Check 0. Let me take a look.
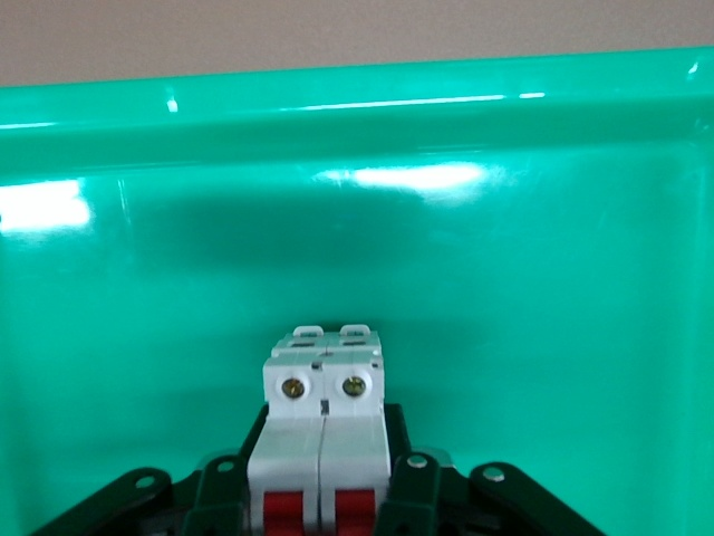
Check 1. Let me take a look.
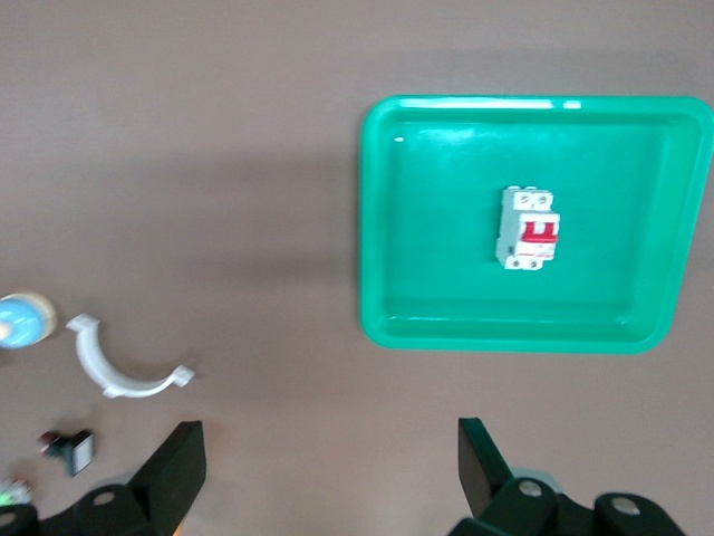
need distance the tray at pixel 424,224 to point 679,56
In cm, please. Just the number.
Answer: 28.6
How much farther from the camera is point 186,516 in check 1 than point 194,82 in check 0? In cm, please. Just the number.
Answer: 47.5
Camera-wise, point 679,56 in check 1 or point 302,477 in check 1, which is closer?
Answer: point 679,56 in check 1
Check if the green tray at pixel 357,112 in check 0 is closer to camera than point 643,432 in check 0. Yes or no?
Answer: yes
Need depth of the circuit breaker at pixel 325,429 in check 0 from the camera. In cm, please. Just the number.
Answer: 12.7
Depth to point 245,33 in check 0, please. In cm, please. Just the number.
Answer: 15.5
